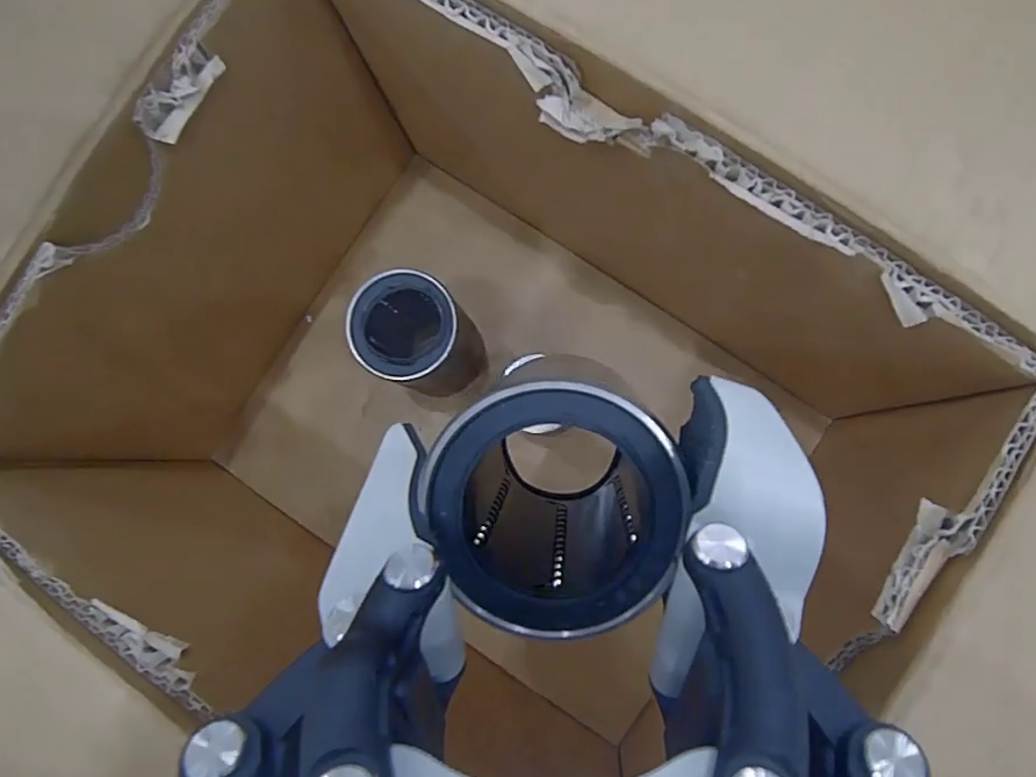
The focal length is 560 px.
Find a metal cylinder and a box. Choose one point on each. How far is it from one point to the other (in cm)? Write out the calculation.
Metal cylinder: pixel (412, 336), depth ≈ 25.9 cm
Box: pixel (871, 136), depth ≈ 15.1 cm
Offset in the image plane ≈ 16.5 cm
Depth offset = 25.9 - 15.1 = 10.8 cm
Distance = sqrt(offset in the image plane^2 + depth offset^2) = sqrt(16.5^2 + 10.8^2) = 19.7 cm
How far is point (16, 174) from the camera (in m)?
0.16
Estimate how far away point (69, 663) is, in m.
0.16
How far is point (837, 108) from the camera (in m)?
0.15
